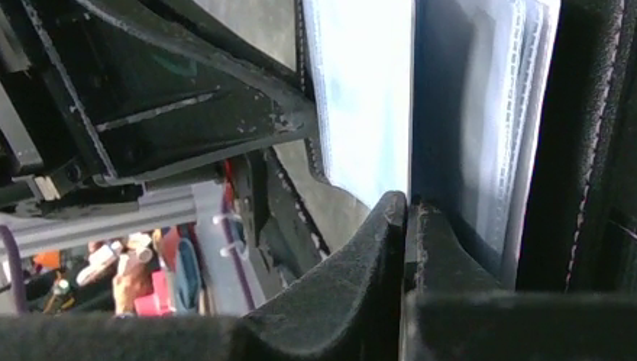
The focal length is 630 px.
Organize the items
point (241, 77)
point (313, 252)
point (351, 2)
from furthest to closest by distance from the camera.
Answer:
point (313, 252) > point (241, 77) > point (351, 2)

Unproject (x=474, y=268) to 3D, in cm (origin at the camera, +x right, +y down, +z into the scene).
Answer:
(2.4, 1.4, 9.5)

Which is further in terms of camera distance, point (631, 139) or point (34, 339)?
point (631, 139)

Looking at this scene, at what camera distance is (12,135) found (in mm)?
241

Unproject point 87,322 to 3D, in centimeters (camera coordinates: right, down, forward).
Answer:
(-1.2, 0.7, 3.7)

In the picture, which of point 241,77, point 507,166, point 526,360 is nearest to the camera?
point 526,360

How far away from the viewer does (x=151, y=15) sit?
0.23m

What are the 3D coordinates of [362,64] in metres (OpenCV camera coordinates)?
(0.013, -0.034, 0.185)

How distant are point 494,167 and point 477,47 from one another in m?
0.03

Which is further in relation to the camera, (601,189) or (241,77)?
(241,77)

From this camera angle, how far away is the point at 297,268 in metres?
0.37

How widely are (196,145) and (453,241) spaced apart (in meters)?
0.16

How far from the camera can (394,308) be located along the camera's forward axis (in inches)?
3.57

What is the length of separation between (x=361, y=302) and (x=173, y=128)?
0.18 m

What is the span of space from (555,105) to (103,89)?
0.597 feet

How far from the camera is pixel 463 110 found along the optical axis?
0.446 feet

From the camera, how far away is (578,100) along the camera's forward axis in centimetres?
10.1

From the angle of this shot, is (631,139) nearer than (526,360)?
No

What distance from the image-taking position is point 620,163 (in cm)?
11.2

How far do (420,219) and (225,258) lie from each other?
1.644 feet

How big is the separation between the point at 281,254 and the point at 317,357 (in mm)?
364

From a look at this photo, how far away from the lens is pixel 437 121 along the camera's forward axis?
150mm

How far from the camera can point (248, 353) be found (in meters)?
0.04
